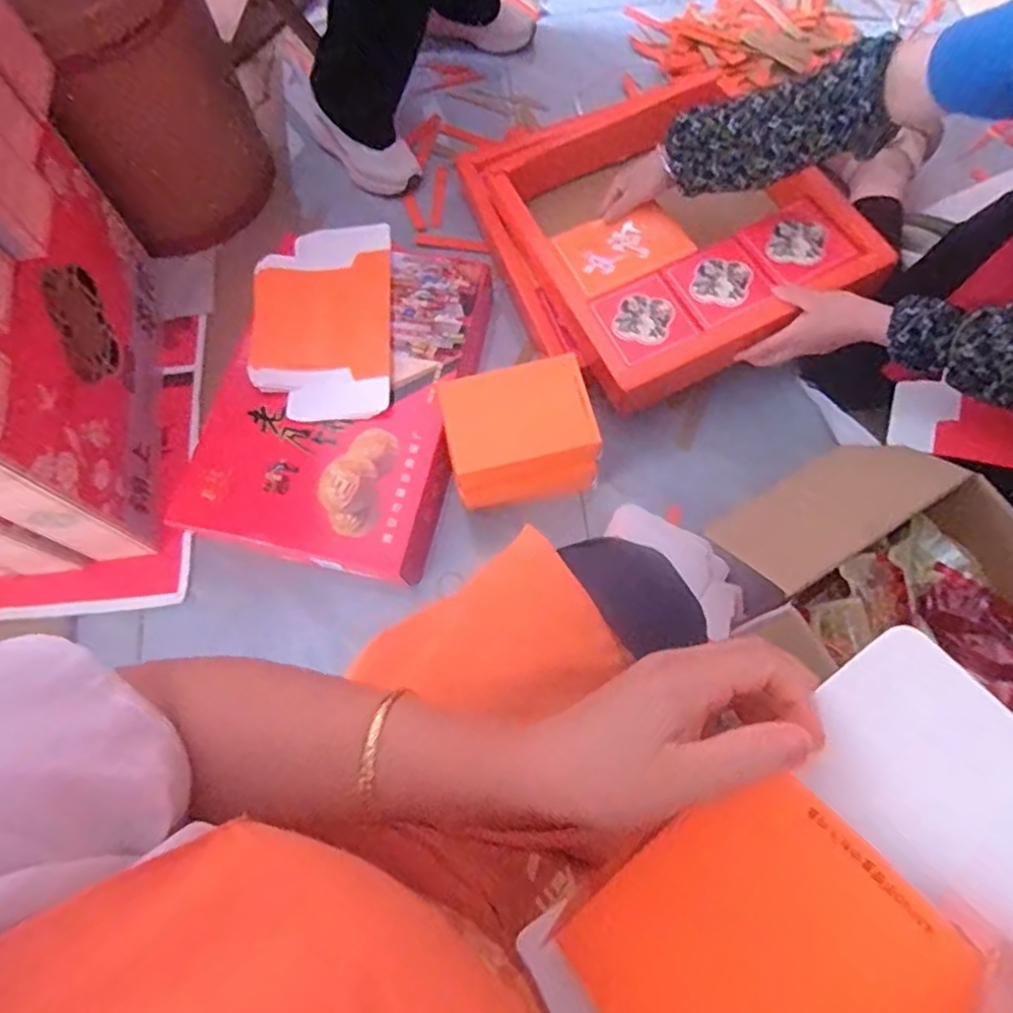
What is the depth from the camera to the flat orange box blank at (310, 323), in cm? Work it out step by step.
Edge pixels: (318, 231), (318, 421)
True size parallel to the image plane ≈ 27.3 cm
Size in pixels = 421 - 231 = 190 px
Focal length ≈ 670 px
Depth = focal length × true size / size in pixels = 670 × 27.3 / 190 = 96.3 cm
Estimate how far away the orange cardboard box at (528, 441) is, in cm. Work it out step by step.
Edge pixels: (447, 449), (596, 419)
True size parallel to the image plane ≈ 18.8 cm
Size in pixels = √((596 - 447)² + (449 - 419)²) = 152 px
Depth = focal length × true size / size in pixels = 670 × 18.8 / 152 = 82.9 cm
